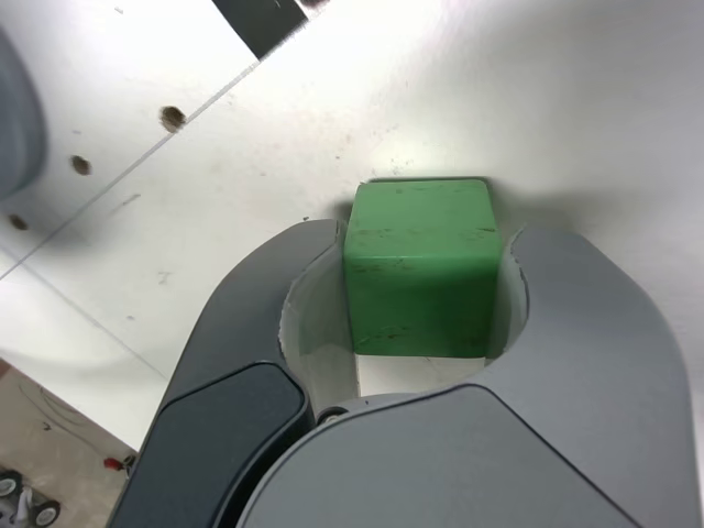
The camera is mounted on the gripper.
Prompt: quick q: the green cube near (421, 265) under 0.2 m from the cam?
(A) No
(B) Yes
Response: (B) Yes

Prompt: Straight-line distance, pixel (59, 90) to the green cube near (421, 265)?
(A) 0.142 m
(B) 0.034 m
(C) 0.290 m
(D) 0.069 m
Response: (A) 0.142 m

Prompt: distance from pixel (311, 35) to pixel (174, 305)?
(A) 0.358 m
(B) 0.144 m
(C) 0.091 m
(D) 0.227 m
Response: (B) 0.144 m

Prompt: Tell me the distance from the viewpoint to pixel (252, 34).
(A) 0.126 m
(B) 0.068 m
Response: (A) 0.126 m

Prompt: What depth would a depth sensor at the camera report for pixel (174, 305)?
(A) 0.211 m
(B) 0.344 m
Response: (A) 0.211 m

